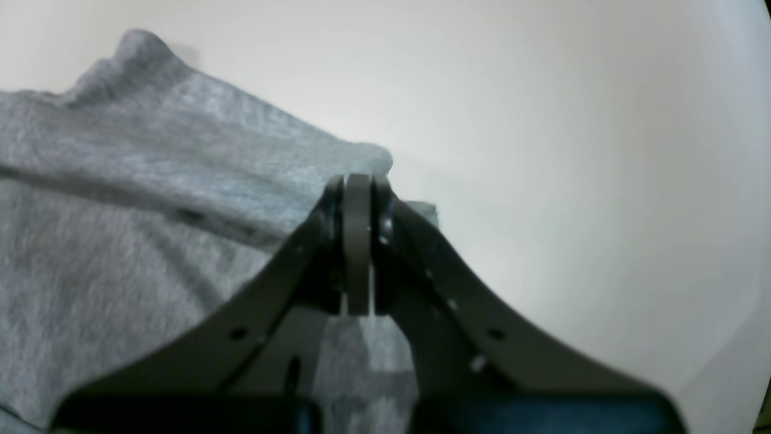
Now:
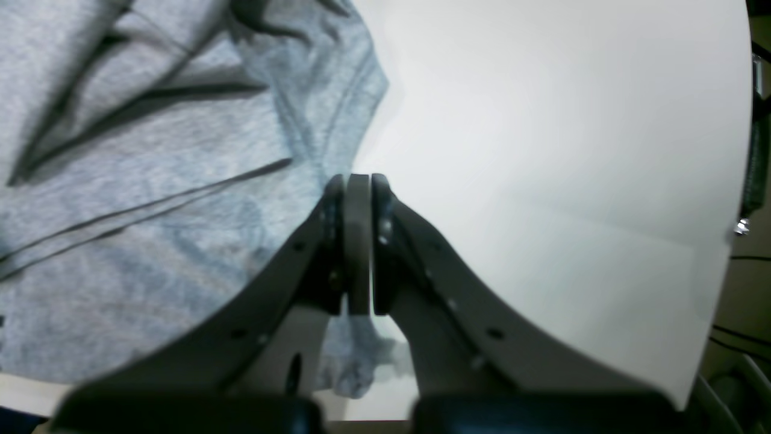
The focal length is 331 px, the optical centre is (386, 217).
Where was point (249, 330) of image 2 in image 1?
on the gripper
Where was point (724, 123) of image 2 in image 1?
out of view
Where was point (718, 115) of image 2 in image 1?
out of view
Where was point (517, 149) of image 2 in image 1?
out of view
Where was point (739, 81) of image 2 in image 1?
out of view
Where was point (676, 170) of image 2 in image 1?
out of view
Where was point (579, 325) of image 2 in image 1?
out of view
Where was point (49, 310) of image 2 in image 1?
out of view
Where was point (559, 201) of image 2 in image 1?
out of view
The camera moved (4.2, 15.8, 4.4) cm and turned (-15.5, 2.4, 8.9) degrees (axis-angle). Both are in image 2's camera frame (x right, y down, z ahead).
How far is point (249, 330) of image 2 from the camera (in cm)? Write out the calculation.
Match in image 1: it moves with the camera, so can't triangulate
Depth by eye ≈ 5.8 cm
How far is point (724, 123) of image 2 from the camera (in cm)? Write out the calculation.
Match in image 1: out of view, so can't triangulate
Depth by eye ≈ 27.9 cm
